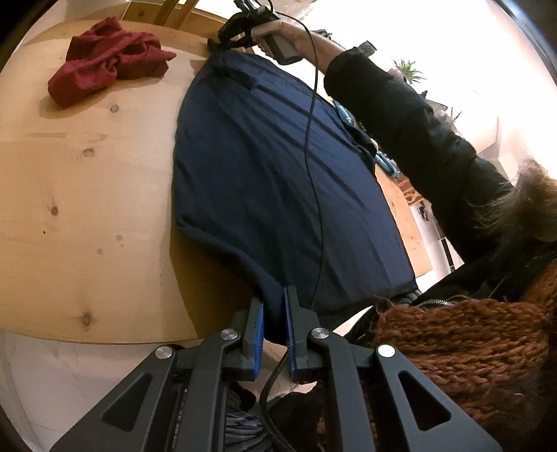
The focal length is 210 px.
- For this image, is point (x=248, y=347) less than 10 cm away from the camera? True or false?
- True.
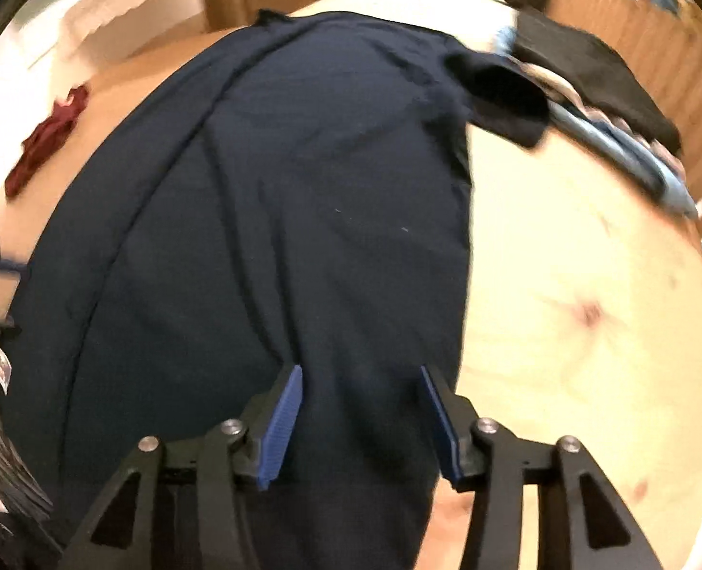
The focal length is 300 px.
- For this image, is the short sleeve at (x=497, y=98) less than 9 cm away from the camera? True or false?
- False.
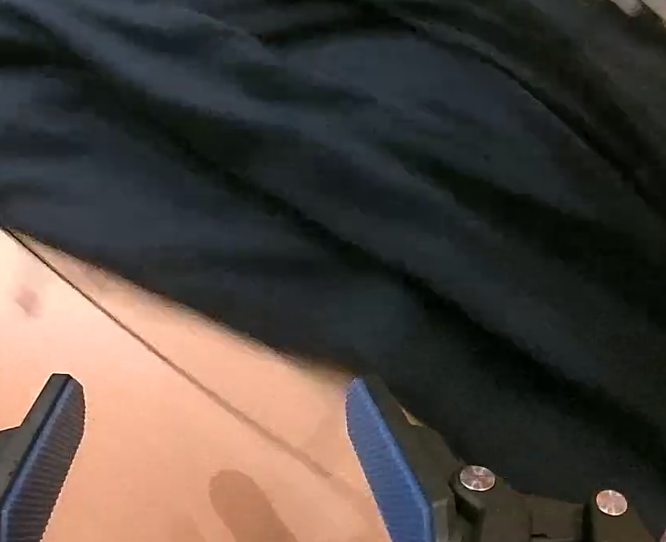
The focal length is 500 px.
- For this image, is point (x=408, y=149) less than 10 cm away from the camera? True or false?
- False.
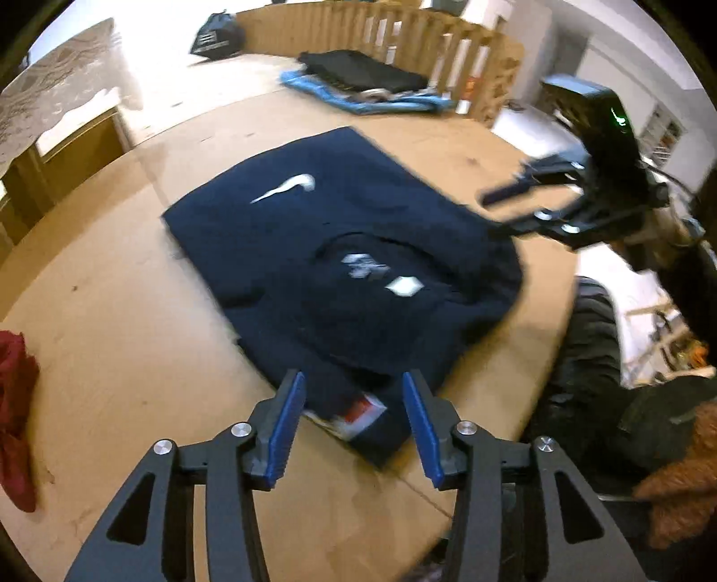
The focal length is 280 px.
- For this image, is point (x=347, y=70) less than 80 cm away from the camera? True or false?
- True.
